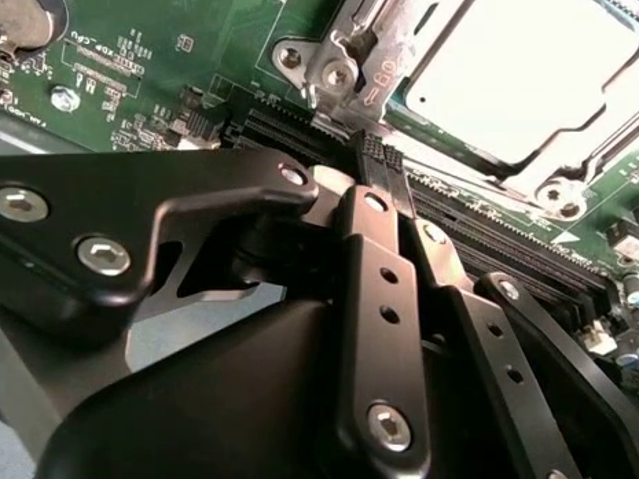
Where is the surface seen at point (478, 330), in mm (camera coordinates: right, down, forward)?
(29, 17, 99)

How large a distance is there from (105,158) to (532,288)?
5.97 inches

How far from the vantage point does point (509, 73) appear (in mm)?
131

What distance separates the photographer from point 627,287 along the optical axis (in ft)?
0.593

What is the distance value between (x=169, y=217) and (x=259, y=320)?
2.3cm

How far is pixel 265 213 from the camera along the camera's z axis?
11.2cm

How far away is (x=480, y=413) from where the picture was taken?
8.5 cm

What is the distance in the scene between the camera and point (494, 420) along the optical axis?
0.081 metres

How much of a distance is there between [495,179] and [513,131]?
0.019 m

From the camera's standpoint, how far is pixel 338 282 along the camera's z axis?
99 millimetres

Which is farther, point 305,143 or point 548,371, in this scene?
point 305,143

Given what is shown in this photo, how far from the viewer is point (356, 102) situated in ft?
0.466

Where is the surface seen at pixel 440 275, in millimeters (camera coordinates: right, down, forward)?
(26, 8, 119)

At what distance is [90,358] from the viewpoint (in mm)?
74

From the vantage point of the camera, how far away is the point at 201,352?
75 mm

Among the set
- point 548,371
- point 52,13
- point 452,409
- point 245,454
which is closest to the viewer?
point 245,454

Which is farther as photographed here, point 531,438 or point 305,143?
point 305,143

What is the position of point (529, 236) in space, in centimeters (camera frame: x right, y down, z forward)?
(6.9, -0.1, 17.8)

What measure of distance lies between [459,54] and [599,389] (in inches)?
3.15

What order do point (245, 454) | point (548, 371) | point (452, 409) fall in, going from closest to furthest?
point (245, 454) < point (452, 409) < point (548, 371)

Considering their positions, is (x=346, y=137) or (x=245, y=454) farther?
(x=346, y=137)

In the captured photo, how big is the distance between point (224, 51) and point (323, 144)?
3.7 cm

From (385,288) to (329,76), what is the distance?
67mm
